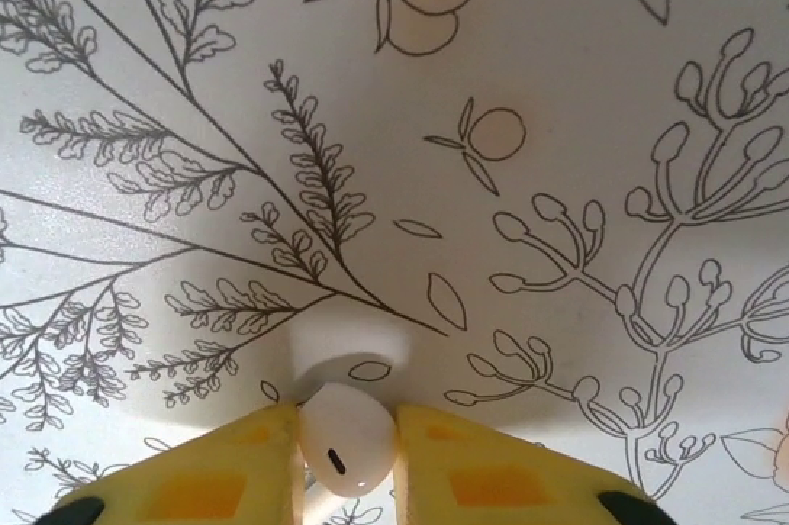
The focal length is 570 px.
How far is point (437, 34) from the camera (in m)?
0.063
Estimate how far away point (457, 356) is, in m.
0.086
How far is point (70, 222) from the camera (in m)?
0.075
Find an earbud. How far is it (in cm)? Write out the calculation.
Position in the image: (347, 434)
Endpoints: (344, 385), (352, 498)
Apparent span = √((352 − 344)² + (498 − 385)²) = 113 px
True span ≈ 1.8 cm
Depth = focal length × true span ÷ apparent span = 570 × 1.8 ÷ 113 = 9.1 cm
